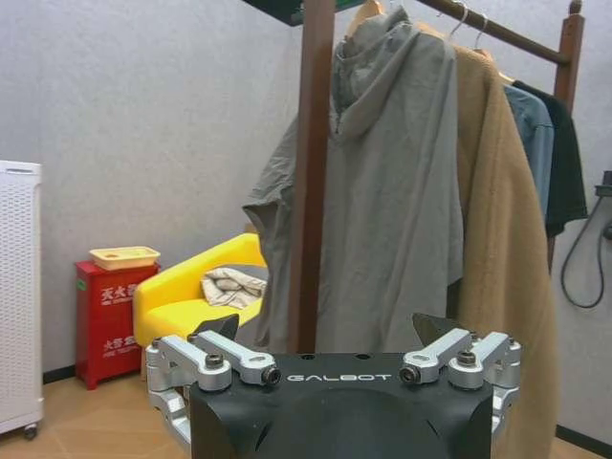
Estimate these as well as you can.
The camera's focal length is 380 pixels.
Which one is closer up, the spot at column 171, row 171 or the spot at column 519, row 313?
The spot at column 519, row 313 is closer.
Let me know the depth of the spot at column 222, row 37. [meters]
Estimated at 2.34 m.
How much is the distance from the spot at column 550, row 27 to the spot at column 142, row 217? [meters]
Somewhere around 2.21 m.
